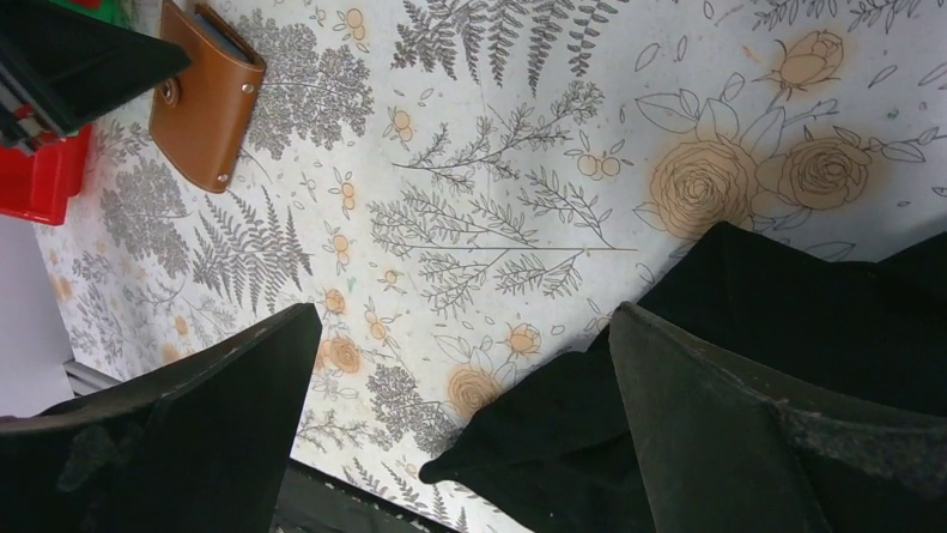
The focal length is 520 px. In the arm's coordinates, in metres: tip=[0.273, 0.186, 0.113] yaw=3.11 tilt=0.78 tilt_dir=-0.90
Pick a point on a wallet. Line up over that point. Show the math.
Wallet: at (204, 101)
Spot straight below the gripper: (593, 229)
Gap right in the picture ≈ -0.251 m
Gap up in the picture ≈ 0.056 m
Picture right, in the arm's axes = (cos(yaw), sin(yaw)) = (cos(3.11), sin(3.11)) = (-1.000, 0.032)
Picture up, in the arm's axes = (-sin(yaw), cos(yaw)) = (-0.032, -1.000)
Move = gap right × picture right + gap up × picture up = -0.251 × (-1.000, 0.032) + 0.056 × (-0.032, -1.000) = (0.249, -0.064) m
Goal = tip + move = (0.273, 0.186) + (0.249, -0.064) = (0.522, 0.122) m
Distance to move = √(0.249² + (-0.064)²) = 0.257 m
Already lined up (within 0.02 m)? 0.257 ≥ 0.02, so no
